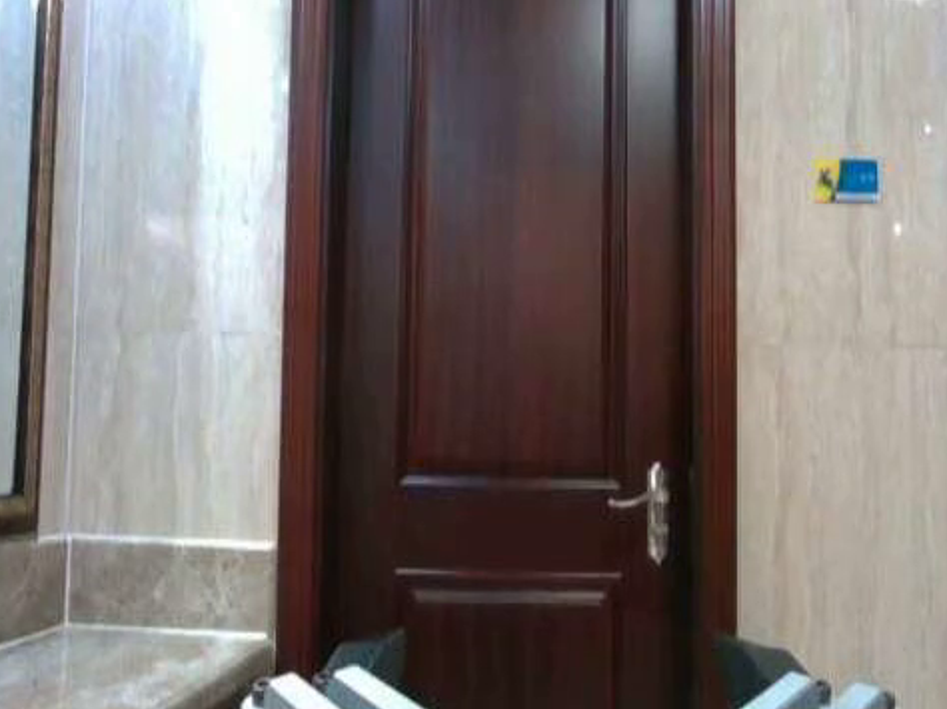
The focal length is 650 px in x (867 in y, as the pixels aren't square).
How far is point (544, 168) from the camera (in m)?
1.290
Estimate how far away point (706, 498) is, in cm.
115.1
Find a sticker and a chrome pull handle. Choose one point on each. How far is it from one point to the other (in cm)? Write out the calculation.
Sticker: pixel (846, 178), depth ~ 121.3 cm
Chrome pull handle: pixel (654, 498), depth ~ 124.4 cm
Offset across the image ~ 57.6 cm
Depth offset = 124.4 - 121.3 = 3.1 cm
Straight-line distance = sqrt(offset across the image**2 + depth offset**2) = sqrt(57.6**2 + 3.1**2) = 57.7 cm
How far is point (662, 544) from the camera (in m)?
1.242
